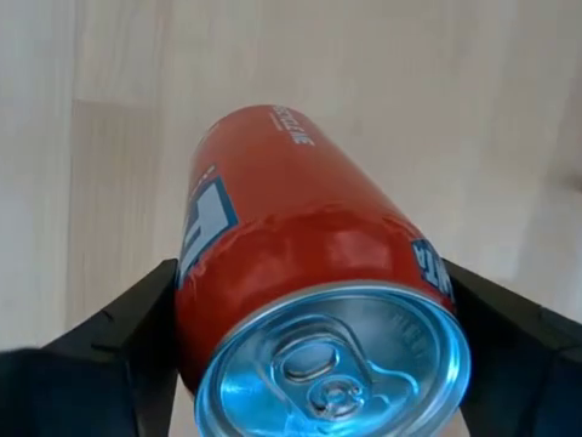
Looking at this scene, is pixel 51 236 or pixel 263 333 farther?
pixel 51 236

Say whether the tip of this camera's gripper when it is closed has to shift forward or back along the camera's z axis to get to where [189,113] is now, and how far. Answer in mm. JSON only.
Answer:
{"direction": "forward", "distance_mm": 95}

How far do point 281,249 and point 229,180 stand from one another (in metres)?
0.032

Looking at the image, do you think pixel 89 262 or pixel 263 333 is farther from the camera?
pixel 89 262

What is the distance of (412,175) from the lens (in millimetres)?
236

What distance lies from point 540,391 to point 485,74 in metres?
0.207

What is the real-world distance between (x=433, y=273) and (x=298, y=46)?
166 mm

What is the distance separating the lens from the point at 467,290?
0.088m

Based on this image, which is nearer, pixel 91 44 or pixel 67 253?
pixel 91 44

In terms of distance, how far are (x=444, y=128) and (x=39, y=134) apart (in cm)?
22.0

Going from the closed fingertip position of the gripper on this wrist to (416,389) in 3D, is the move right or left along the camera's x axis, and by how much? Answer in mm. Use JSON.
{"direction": "right", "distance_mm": 22}

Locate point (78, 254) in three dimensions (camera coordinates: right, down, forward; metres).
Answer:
(-0.117, 0.020, 0.210)

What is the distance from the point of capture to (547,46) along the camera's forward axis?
0.233 meters

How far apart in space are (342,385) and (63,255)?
0.620 ft

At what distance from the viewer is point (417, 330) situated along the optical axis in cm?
7.6

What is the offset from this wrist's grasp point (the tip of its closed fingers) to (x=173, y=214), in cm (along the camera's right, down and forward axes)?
(-6.8, -2.1, 10.6)

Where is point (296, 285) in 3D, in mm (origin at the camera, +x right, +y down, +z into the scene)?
(1, 11, 68)

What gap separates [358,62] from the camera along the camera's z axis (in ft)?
0.707

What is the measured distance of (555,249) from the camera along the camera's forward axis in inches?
10.48

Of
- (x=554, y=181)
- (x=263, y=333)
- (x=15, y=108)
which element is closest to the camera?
(x=263, y=333)

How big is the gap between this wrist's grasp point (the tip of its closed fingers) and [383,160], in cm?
14.0

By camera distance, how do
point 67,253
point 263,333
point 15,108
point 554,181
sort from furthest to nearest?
point 554,181 → point 67,253 → point 15,108 → point 263,333

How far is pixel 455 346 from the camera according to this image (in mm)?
78

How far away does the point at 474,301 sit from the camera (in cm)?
8.5

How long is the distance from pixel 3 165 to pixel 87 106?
54mm

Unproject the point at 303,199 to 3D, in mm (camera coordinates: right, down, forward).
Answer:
(2, -4, 79)

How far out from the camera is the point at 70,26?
0.608ft
